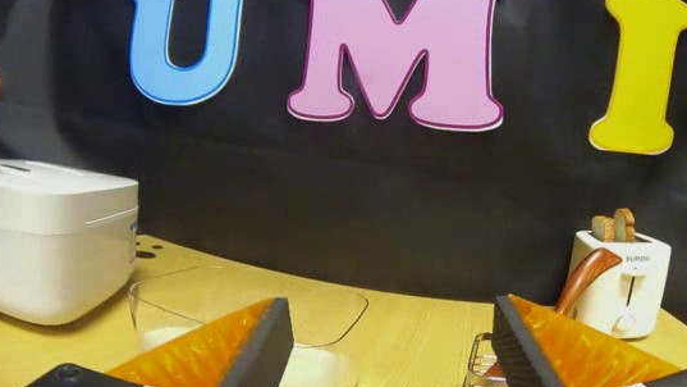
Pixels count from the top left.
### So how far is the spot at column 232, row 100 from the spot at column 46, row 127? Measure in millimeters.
The distance is about 630 millimeters.

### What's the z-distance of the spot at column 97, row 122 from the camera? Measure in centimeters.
83.3 centimeters from the camera.

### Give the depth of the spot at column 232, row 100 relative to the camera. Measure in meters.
Around 0.731 meters.

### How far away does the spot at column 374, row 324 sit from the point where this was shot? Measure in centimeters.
Roughly 59.4 centimeters.

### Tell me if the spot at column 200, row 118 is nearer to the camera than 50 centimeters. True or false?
false

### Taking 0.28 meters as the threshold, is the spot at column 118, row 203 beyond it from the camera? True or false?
true

